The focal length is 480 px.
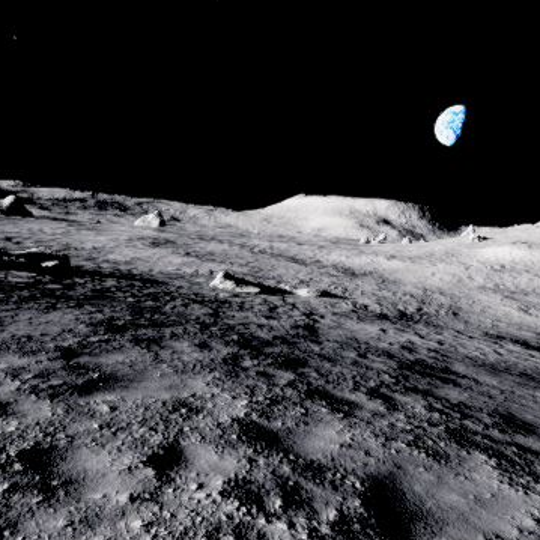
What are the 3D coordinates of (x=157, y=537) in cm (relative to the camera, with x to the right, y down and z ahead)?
(-69, 166, 343)

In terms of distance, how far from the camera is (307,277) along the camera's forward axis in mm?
50451

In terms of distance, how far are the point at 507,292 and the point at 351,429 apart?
165 feet

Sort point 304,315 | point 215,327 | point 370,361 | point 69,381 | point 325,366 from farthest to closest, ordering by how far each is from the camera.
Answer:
point 304,315
point 215,327
point 370,361
point 325,366
point 69,381

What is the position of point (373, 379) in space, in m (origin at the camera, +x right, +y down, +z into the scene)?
(1.96, 1.97, 9.18)

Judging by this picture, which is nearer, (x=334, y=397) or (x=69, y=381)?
(x=69, y=381)

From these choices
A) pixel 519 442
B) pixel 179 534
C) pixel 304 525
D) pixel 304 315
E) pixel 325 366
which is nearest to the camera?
pixel 179 534

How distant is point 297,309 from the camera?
84.6 feet

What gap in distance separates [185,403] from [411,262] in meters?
70.6

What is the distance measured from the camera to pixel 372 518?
3888mm

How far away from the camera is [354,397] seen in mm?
7525

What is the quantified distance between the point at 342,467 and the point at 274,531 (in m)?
1.35

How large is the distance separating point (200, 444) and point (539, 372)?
43.6ft

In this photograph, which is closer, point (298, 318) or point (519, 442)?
point (519, 442)

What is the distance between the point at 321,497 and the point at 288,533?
0.63 metres

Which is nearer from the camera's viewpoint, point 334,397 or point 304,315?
point 334,397

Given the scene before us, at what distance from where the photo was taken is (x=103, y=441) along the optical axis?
4887mm

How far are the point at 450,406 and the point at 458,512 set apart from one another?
12.5ft

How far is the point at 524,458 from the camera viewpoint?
5.53m

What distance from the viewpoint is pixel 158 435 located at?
5196 mm

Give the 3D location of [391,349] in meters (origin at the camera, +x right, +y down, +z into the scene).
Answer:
(3.65, 2.28, 14.48)

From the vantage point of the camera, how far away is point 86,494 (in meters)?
3.90

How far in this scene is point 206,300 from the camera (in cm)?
2245
